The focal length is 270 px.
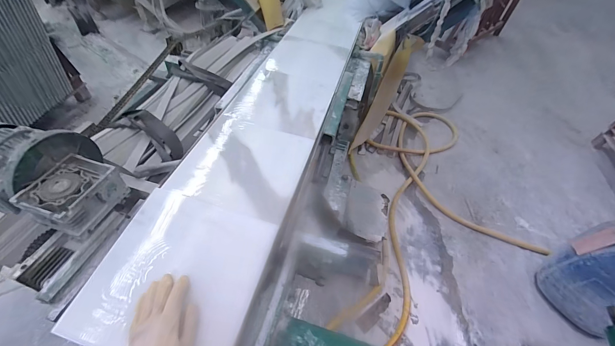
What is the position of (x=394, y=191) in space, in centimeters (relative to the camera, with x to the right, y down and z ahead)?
(52.1, 11.0, 161.1)

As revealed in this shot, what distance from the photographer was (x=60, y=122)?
1.624 m

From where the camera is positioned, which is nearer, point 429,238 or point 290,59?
point 290,59

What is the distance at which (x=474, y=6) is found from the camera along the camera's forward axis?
108.0 cm

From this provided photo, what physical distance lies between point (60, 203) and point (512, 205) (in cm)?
207.3

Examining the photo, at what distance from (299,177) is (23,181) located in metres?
0.574

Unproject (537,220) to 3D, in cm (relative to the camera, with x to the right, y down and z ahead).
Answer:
(134.6, 27.5, 158.9)

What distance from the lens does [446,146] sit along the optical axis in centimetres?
189.3

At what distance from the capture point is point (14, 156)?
52.6cm

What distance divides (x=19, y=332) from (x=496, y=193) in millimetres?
2440

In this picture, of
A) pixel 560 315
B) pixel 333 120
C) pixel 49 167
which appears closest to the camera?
pixel 49 167

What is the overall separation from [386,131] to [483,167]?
26.54 inches

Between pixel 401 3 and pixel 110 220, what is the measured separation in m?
1.390

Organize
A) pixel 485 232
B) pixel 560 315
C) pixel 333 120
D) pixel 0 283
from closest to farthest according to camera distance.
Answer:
pixel 333 120 → pixel 0 283 → pixel 560 315 → pixel 485 232

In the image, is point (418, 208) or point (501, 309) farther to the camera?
point (418, 208)

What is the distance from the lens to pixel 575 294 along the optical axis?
3.831 feet

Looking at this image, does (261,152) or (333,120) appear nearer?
(261,152)

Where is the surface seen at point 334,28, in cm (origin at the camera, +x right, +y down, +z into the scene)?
(12.9, -67.8, 126.8)

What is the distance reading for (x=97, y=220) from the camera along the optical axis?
1.927 ft

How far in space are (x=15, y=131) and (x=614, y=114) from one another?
3.095 m

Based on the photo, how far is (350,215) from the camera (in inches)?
41.91

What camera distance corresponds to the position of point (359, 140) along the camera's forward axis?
5.413 feet

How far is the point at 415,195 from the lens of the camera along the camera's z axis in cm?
164.0
